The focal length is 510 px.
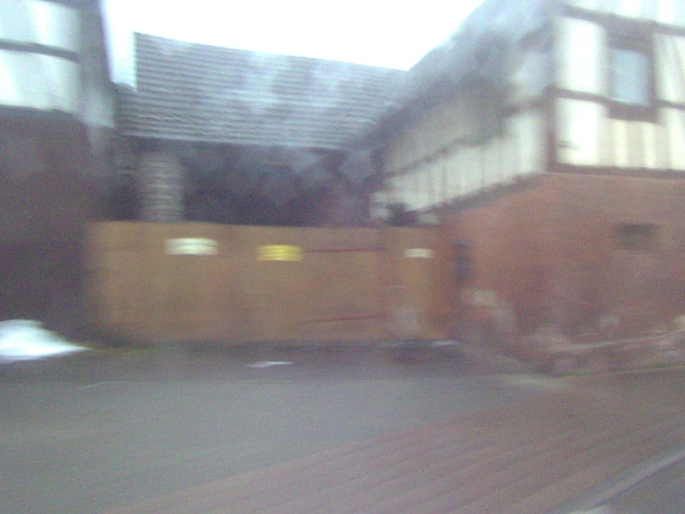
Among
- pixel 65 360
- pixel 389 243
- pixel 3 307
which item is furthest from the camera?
pixel 389 243

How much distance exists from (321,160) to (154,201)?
462 centimetres

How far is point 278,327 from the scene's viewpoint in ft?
28.0

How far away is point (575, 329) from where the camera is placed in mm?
6870

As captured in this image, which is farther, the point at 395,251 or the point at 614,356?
the point at 395,251

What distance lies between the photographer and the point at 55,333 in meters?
7.60

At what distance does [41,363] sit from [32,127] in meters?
3.31

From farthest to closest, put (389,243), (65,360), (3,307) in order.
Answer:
1. (389,243)
2. (3,307)
3. (65,360)

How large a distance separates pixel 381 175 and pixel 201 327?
22.4 ft

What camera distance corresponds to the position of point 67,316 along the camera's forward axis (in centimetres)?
764

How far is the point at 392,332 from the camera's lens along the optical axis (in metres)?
9.04

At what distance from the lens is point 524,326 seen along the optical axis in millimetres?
7387

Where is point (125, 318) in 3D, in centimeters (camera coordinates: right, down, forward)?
(-334, 92, 789)

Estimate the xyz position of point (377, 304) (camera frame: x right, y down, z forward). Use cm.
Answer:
(62, 81, 899)

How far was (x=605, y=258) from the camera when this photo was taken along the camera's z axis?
7.12 meters

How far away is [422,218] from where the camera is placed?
417 inches

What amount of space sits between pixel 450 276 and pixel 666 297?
3362 mm

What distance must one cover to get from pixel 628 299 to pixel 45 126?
8.75 meters

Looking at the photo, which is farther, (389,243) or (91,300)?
(389,243)

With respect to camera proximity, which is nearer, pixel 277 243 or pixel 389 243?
pixel 277 243

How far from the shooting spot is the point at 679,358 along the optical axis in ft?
24.5

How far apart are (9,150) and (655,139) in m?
9.35

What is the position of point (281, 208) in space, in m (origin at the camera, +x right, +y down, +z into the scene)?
(-2.07, -1.60, 17.49)
